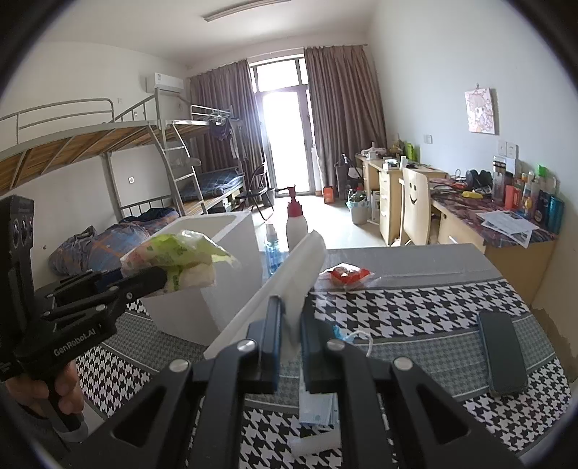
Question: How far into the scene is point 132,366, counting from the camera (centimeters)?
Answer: 26.5

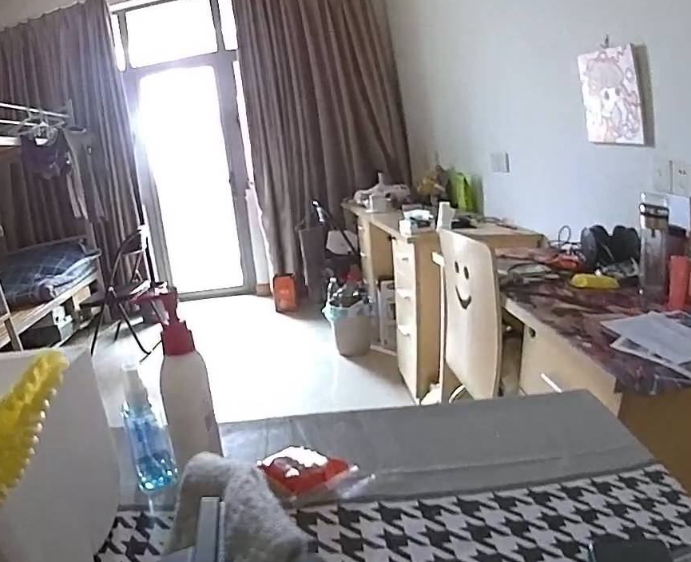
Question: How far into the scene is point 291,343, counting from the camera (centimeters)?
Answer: 288.4

